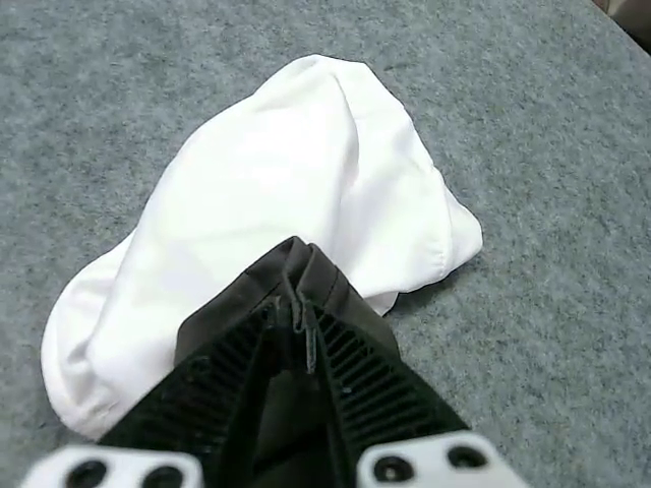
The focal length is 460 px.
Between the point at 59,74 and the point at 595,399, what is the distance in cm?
32.9

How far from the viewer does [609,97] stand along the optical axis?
1.033 feet

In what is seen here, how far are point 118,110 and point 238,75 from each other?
0.237ft

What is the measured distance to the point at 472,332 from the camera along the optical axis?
0.225 m

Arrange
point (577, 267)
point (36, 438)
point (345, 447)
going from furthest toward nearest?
point (577, 267) > point (36, 438) > point (345, 447)

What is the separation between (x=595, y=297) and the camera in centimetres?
24.4

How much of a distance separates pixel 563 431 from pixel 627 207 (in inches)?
5.53

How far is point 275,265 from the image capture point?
0.477 feet

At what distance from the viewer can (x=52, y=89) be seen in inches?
10.22

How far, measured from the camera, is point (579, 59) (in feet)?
1.067

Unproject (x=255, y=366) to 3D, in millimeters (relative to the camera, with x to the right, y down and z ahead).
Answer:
(-13, 29, 105)

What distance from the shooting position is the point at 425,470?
72 millimetres

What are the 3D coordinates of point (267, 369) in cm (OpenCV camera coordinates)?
(-1.2, 3.2, 11.3)

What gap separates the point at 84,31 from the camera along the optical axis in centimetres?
28.2

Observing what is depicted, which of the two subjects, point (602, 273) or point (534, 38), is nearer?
point (602, 273)

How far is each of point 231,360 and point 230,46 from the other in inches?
9.45

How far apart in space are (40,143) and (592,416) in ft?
0.999

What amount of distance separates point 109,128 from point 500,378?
238mm

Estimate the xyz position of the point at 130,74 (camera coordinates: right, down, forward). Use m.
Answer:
(-0.107, -0.096, 0.271)

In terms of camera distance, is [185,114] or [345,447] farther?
[185,114]

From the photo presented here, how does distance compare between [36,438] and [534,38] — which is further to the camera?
[534,38]

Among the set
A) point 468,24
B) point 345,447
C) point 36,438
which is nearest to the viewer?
point 345,447

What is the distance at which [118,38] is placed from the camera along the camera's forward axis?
0.927ft
